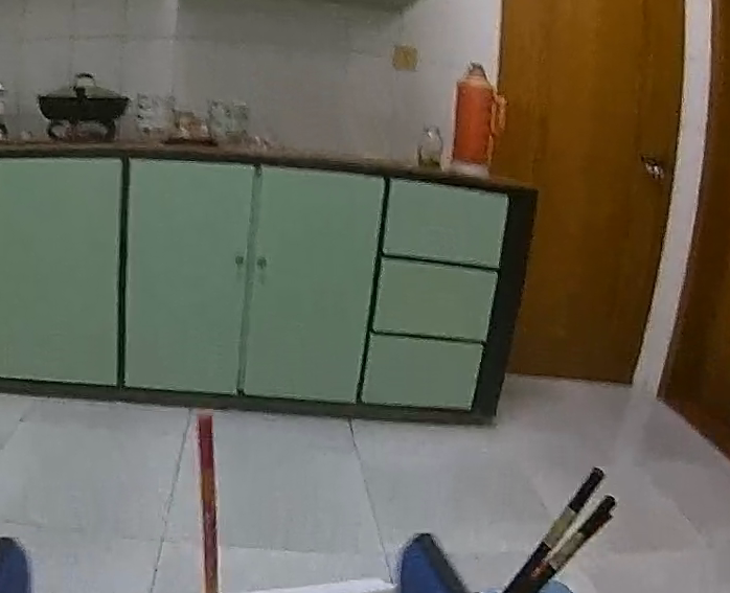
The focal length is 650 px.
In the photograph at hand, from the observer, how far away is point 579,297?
263.8cm

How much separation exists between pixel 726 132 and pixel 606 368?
3.901ft

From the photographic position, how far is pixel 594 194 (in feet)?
8.302

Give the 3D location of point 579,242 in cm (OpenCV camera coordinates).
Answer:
(90.5, -23.9, 257.6)

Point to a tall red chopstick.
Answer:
[209, 531]

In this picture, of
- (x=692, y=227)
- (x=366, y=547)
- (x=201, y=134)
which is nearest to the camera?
(x=366, y=547)

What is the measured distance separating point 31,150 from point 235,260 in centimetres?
67.7

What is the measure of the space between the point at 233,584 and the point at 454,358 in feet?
3.460

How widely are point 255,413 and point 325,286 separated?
451mm

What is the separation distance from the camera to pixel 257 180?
1.754 m

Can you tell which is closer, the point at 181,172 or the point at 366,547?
the point at 366,547

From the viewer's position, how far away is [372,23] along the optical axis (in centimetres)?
221.3

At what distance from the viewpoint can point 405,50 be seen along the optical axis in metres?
2.261

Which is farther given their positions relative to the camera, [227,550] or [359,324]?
[359,324]

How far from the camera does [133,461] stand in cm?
153.8

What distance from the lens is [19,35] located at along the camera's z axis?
1.980 meters

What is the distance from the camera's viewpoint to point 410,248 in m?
1.877

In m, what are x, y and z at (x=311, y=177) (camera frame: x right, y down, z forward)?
(-0.142, -0.333, 1.776)
